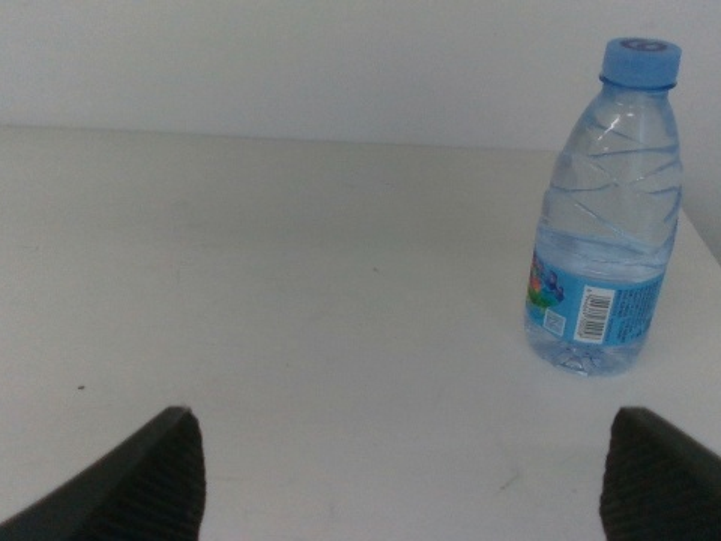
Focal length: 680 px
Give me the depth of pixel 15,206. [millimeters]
The camera is 508 mm from pixel 15,206.

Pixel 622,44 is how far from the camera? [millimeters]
The depth is 294 mm.

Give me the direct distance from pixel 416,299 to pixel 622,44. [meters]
Estimated: 0.189 m.

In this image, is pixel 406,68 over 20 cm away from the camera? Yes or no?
Yes

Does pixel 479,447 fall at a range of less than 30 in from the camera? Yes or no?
Yes

